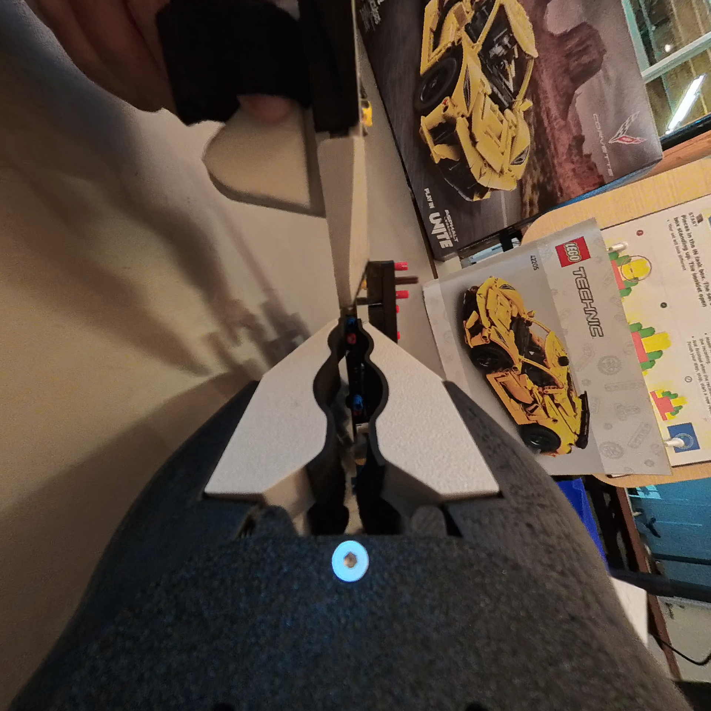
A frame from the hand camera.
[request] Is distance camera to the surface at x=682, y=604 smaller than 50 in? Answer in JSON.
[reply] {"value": false}
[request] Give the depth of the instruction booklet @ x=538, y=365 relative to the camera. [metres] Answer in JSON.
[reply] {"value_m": 0.345}
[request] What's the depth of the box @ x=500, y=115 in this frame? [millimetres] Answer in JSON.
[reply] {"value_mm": 381}
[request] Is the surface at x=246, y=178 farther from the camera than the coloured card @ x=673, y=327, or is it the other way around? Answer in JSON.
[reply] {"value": "coloured card @ x=673, y=327"}
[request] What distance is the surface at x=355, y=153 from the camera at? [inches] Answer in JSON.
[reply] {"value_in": 4.0}
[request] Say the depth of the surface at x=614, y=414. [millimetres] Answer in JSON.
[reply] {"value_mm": 317}
